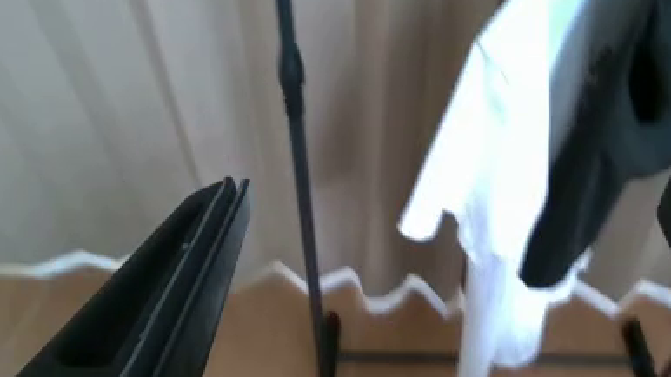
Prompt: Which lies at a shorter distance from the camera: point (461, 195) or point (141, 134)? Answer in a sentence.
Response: The closer one is point (461, 195).

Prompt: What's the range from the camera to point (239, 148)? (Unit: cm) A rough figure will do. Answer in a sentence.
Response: I'd say 117 cm.

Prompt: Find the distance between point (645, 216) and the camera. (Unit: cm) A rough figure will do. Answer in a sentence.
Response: Point (645, 216) sits about 119 cm away.

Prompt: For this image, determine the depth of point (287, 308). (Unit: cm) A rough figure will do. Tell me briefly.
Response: 147 cm, roughly.

